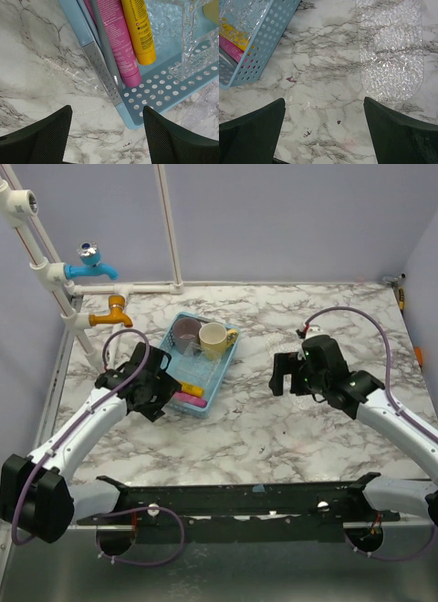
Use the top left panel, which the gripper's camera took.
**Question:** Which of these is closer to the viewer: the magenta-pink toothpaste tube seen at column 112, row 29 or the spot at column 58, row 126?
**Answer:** The spot at column 58, row 126

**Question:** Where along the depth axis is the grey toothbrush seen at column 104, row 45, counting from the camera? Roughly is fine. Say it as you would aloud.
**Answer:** Eight inches

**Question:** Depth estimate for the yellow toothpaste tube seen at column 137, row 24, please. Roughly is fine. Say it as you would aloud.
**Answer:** Eight inches

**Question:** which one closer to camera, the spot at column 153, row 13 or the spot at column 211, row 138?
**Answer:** The spot at column 153, row 13

